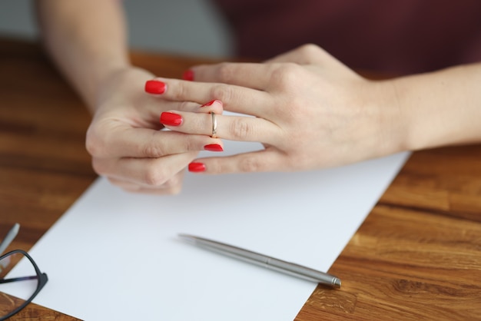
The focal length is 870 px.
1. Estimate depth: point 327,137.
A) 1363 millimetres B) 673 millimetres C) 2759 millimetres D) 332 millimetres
B
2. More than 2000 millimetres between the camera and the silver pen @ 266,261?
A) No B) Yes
A
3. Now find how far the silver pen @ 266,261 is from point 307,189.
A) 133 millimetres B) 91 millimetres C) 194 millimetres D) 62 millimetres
B
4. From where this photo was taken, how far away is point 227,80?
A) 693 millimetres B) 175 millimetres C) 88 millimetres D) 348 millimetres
A
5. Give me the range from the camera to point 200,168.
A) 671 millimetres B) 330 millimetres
A
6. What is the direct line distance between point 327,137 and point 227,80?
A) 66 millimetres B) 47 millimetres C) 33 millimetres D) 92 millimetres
D
